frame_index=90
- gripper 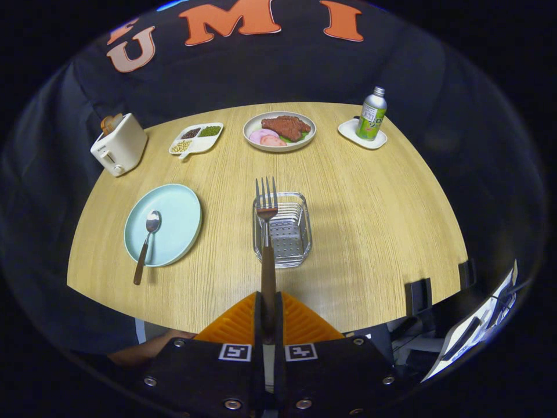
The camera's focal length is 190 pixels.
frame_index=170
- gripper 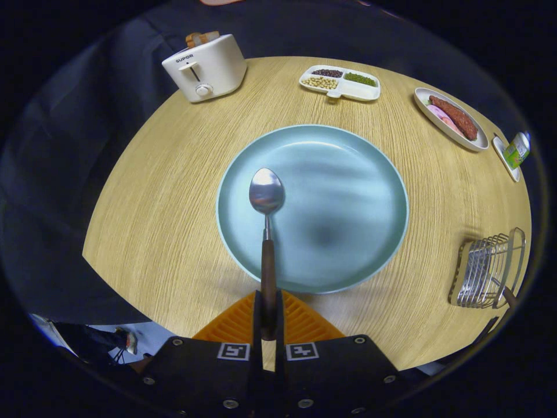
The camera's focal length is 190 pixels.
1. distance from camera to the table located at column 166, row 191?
about 10.5in
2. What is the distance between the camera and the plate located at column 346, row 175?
about 8.5in
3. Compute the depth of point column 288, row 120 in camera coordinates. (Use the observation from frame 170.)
about 11.1in
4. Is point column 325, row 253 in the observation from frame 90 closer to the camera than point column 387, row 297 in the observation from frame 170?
no
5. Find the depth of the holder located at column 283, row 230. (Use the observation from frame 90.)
about 13.0in
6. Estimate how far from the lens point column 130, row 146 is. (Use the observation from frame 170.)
about 13.7in
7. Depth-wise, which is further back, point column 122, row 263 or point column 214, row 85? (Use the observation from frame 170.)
point column 214, row 85
